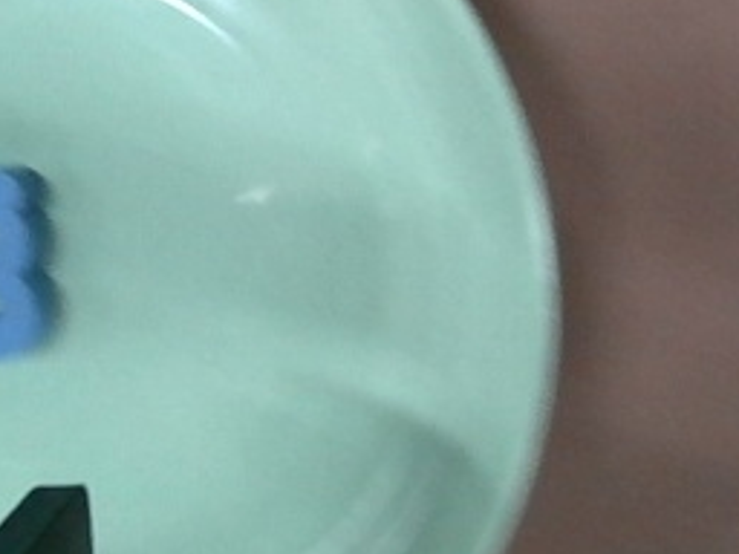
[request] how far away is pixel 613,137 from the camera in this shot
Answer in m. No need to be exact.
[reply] 0.20 metres
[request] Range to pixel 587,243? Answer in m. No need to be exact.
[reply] 0.21 metres
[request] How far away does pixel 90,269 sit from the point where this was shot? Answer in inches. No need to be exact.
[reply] 9 inches
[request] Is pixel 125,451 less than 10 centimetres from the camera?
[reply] No
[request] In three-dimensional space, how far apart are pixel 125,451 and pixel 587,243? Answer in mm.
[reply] 100 millimetres
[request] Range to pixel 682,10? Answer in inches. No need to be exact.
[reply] 8 inches
